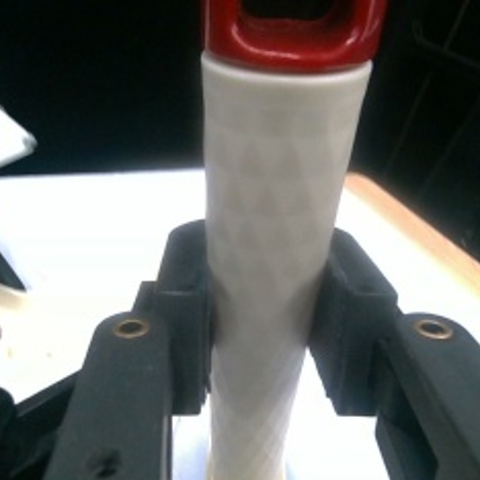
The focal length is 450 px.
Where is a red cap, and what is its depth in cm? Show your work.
Position in the image: (329, 44)
Edge pixels: (204, 36), (378, 36)
Apparent size = 378 − 204 = 174 px
True size ≈ 2.5 cm
Depth = focal length × true size ÷ apparent size = 450 × 2.5 ÷ 174 = 6.5 cm
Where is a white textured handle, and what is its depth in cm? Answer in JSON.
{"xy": [280, 126], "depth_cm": 6.7}
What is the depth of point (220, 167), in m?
0.075
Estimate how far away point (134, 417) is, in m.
0.054
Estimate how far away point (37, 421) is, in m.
0.066
